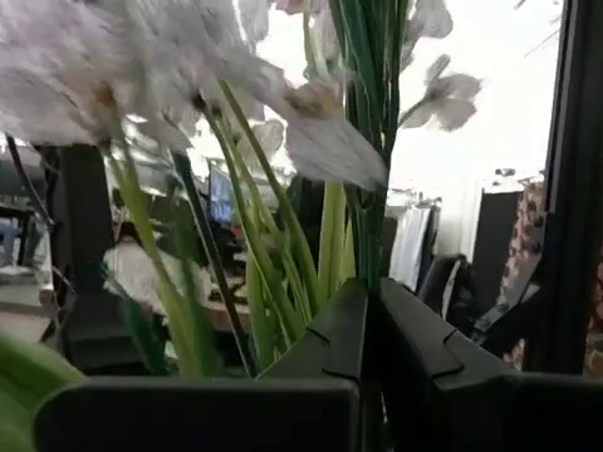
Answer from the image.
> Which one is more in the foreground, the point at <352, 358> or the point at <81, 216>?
The point at <352, 358> sits closer.
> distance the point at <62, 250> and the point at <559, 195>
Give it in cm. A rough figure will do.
Just about 38 centimeters.
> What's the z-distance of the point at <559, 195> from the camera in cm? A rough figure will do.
29 centimeters from the camera.
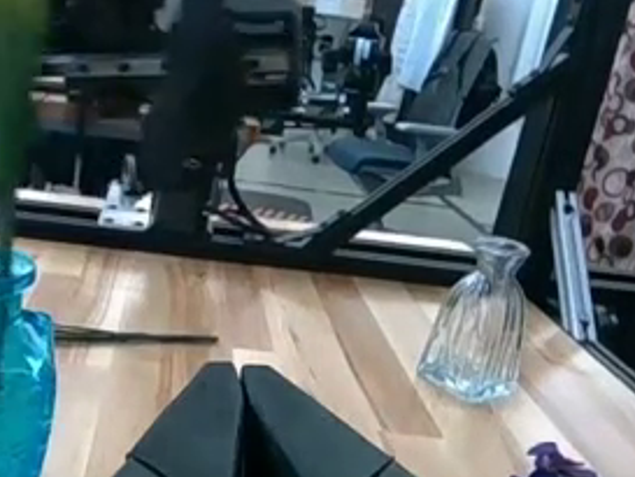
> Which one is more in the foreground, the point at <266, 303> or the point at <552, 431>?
The point at <552, 431> sits closer.
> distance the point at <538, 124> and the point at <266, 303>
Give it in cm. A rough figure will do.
Just about 32 centimeters.
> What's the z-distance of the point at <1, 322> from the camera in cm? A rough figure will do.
28 centimeters from the camera.
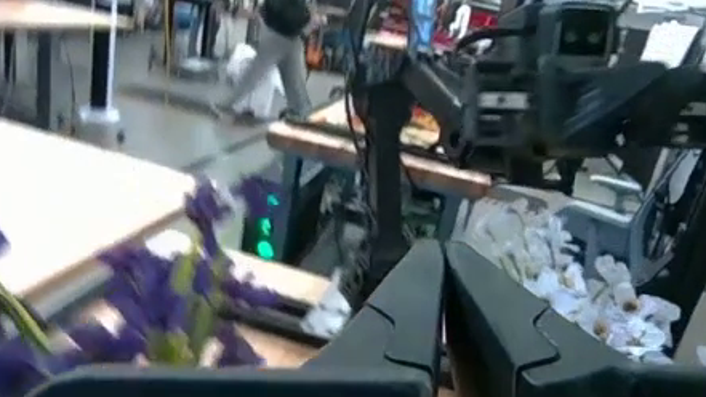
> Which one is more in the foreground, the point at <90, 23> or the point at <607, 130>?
The point at <607, 130> sits closer.
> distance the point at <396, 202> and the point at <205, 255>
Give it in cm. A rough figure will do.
Just about 44 centimeters.
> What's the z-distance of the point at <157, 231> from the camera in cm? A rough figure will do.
102 centimeters from the camera.
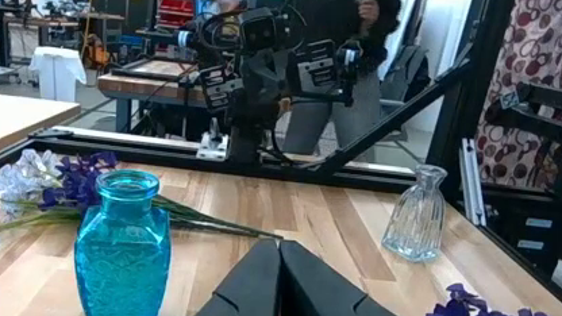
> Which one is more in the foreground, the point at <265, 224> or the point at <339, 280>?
The point at <339, 280> sits closer.
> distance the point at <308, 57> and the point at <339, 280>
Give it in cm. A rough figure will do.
Just about 54 centimeters.
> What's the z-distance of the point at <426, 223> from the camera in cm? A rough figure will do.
55 centimeters from the camera.
